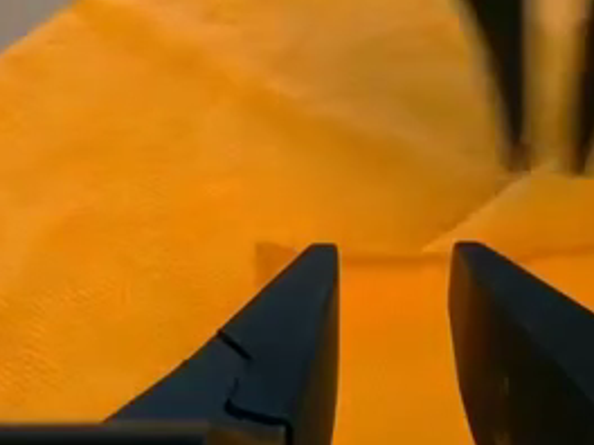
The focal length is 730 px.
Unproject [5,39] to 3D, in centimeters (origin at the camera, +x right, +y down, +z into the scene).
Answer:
(-11.8, -7.4, 29.1)

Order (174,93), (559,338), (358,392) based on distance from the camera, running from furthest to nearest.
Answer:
(174,93) → (358,392) → (559,338)

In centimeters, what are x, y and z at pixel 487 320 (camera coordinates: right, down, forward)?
(2.2, 1.1, 8.5)

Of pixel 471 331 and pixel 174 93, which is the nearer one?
pixel 471 331

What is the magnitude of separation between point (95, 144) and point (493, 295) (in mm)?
203

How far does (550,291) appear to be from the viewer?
0.283ft

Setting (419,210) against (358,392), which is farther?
(419,210)

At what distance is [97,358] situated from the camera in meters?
0.214

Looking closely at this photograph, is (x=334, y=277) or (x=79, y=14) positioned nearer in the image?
(x=334, y=277)

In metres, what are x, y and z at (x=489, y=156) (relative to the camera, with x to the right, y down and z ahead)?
(0.070, -0.024, 0.263)

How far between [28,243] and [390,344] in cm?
11.8

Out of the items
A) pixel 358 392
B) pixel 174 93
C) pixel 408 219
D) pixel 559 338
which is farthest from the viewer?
pixel 174 93

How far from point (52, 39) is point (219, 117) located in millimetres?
80

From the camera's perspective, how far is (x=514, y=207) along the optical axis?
0.233 metres

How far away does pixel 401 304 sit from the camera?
0.727ft

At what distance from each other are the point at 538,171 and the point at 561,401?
0.614ft

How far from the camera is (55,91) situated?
10.77 inches

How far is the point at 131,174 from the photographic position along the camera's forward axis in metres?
0.254

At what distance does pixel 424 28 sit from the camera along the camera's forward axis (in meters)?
0.304

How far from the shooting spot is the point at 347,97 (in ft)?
0.911

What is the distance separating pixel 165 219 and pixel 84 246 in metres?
0.027

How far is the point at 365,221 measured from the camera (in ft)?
0.807
